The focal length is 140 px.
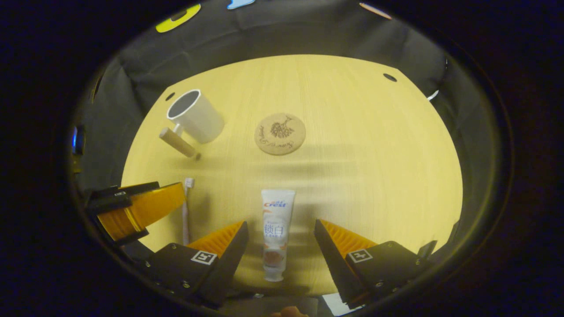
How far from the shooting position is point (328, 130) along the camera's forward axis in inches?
7.92

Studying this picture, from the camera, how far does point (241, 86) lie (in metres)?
0.266

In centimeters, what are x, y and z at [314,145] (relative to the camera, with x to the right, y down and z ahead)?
(4.6, -2.6, 19.5)

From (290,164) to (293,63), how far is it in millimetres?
319

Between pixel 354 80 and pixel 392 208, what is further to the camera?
pixel 354 80

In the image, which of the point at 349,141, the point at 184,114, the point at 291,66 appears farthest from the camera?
the point at 291,66

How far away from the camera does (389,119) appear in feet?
0.650

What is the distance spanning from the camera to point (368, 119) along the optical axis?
0.204m

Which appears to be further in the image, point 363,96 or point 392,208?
point 363,96

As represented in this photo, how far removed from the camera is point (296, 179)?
181 millimetres

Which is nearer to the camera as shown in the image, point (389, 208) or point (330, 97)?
point (389, 208)

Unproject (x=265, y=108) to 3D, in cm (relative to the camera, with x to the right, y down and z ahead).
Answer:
(-2.9, -10.6, 22.8)

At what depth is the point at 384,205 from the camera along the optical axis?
0.511 feet

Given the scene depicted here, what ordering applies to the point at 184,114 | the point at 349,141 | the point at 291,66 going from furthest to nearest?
the point at 291,66 → the point at 349,141 → the point at 184,114

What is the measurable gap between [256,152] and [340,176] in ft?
0.403

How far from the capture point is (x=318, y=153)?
0.190 m

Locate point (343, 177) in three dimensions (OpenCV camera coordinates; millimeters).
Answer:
(81, 23, 175)

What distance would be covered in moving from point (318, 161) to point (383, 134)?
5.33 inches

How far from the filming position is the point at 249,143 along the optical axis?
206 mm

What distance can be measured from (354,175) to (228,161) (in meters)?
0.183

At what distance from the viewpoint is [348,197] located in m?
0.166

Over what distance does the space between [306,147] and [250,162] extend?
0.081 meters

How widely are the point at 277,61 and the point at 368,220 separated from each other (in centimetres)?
45.5
